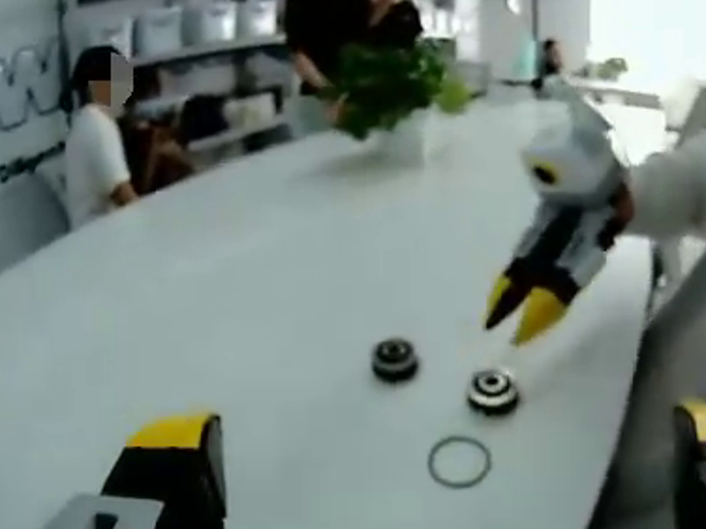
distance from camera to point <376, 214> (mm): 673
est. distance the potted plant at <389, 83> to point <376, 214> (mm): 339
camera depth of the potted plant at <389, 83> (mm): 807
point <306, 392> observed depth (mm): 341
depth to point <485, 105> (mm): 1651
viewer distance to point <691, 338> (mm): 249
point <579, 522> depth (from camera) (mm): 185
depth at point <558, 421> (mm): 261
